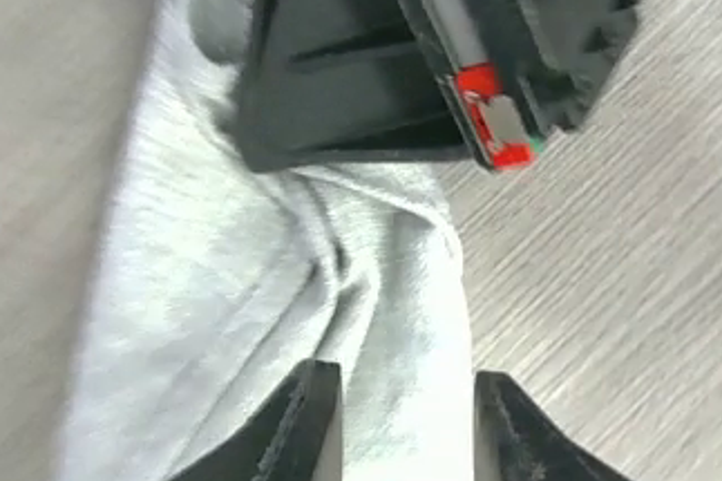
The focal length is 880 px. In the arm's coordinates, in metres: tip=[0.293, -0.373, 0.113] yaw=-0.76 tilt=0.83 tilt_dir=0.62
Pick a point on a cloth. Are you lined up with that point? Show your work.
Cloth: pixel (235, 274)
Where the gripper would land if lowered vertically: (338, 316)
Error right in the picture ≈ -0.027 m
Error up in the picture ≈ 0.012 m
Picture right, in the arm's axes = (cos(yaw), sin(yaw)) = (cos(-0.76), sin(-0.76)) = (0.725, -0.689)
Picture up, in the arm's axes = (-sin(yaw), cos(yaw)) = (0.689, 0.725)
Move = error right * picture right + error up * picture up = -0.027 * (0.725, -0.689) + 0.012 * (0.689, 0.725) = (-0.011, 0.027) m
Goal = tip + move = (0.293, -0.373) + (-0.011, 0.027) = (0.282, -0.346) m
Length of the move = sqrt((-0.011)^2 + 0.027^2) = 0.029 m
Lined up (within 0.02 m)? 0.029 >= 0.02, so no
